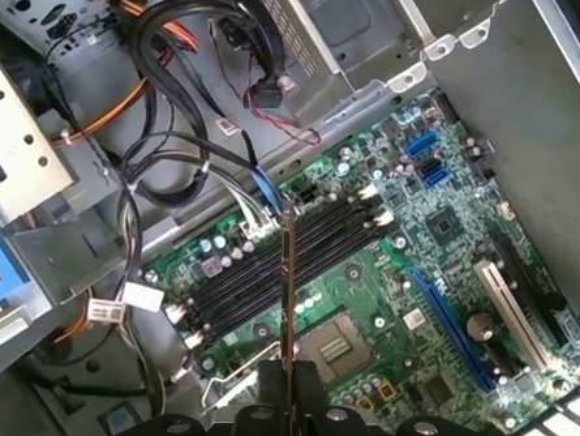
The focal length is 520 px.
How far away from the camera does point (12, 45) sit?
24.5 centimetres

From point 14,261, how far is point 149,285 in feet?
0.458

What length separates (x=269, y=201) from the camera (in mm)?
339

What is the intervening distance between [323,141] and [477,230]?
12.4cm

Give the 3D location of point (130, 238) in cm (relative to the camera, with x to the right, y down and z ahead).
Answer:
(-9.8, 1.3, 31.2)

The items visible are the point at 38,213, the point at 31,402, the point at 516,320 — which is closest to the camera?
the point at 38,213

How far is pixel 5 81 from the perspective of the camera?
0.190m

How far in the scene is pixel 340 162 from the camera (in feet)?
1.137

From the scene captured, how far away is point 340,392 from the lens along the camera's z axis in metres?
0.362

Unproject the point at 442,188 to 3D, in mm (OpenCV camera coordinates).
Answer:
(105, -20, 364)

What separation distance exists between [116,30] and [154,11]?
11.0 centimetres

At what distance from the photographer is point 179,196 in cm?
34.8

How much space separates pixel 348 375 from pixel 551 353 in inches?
5.83

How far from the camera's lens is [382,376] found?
36.7 cm

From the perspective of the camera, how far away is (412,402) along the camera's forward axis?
1.220 ft

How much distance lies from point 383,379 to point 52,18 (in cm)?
31.3

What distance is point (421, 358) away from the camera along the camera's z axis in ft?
1.215

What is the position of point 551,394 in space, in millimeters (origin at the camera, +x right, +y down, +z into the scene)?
(190, 129, 388)

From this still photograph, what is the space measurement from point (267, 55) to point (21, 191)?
146 millimetres

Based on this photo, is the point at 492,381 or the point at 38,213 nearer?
the point at 38,213

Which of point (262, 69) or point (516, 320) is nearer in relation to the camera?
point (262, 69)

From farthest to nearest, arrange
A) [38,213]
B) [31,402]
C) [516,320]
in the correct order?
[516,320]
[31,402]
[38,213]
